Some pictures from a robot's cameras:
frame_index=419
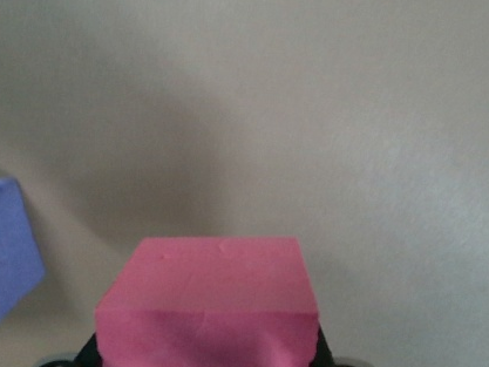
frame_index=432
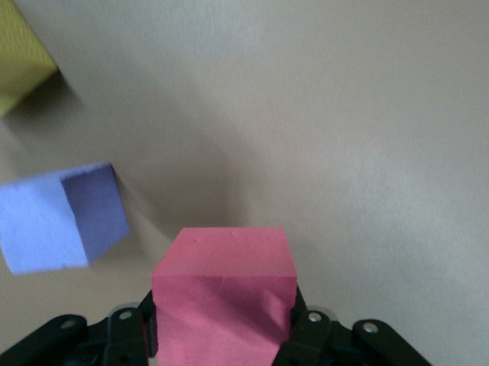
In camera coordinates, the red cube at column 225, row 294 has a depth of 11.7cm.
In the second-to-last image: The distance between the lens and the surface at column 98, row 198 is 25.0cm.
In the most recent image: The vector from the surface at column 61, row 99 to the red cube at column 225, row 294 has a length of 20.5cm.
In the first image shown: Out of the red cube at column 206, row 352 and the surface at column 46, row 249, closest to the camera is the red cube at column 206, row 352.
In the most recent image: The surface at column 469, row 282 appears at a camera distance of 23.8cm.
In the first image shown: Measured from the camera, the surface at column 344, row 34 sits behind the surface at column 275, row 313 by 10.8cm.
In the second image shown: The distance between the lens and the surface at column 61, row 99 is 22.6cm.
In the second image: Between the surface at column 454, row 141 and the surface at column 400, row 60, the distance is 7.1cm.
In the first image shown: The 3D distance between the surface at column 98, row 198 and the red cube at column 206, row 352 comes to 15.2cm.
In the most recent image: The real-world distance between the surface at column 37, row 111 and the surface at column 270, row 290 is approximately 23.0cm.
